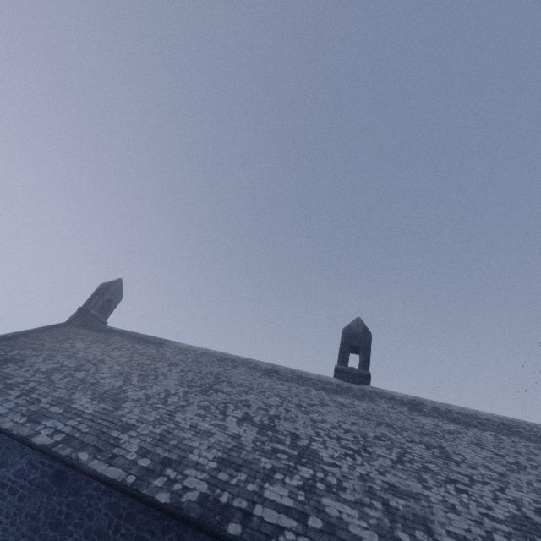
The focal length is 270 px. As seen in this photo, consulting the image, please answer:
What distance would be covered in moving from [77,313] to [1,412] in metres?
11.4

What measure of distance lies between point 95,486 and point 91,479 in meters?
0.25

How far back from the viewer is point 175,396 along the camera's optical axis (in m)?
11.5

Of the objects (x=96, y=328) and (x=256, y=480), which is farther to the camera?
(x=96, y=328)

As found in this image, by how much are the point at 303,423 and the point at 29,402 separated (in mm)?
10541

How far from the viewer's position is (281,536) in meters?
6.21

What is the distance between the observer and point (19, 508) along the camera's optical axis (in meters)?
7.49

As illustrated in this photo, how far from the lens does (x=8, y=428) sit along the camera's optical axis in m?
8.93

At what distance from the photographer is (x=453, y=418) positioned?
1184cm

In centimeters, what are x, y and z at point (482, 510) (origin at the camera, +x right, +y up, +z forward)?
(572, -650, 731)

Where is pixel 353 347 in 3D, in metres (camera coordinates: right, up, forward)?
(4.77, -4.43, 15.51)

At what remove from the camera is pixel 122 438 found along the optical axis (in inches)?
349

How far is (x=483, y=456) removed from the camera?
9539mm

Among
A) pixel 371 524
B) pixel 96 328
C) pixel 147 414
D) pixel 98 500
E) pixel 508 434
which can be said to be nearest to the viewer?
pixel 371 524

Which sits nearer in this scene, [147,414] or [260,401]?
[147,414]

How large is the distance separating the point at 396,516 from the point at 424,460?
2.91 m

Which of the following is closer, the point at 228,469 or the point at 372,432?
the point at 228,469

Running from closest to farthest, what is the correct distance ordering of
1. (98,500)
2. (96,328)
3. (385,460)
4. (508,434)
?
(98,500)
(385,460)
(508,434)
(96,328)

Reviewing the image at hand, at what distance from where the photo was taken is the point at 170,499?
272 inches

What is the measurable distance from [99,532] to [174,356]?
29.8 ft

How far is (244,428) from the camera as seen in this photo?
9.80 metres

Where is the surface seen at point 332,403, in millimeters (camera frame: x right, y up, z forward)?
(2806, -6014, 12219)

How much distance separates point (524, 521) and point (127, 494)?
1042cm
